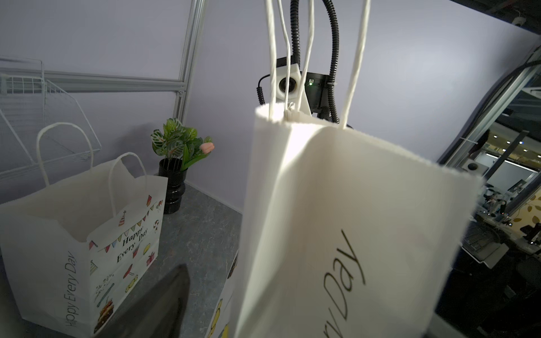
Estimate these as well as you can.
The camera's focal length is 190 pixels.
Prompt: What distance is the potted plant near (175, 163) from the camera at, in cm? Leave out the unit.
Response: 67.8

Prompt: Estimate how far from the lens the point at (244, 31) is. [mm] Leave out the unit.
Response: 694

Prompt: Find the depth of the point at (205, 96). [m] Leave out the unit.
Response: 0.794

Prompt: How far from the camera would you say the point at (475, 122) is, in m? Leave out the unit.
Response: 0.597

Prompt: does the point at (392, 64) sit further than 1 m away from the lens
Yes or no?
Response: No.

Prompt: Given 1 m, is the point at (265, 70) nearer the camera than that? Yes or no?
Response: Yes.

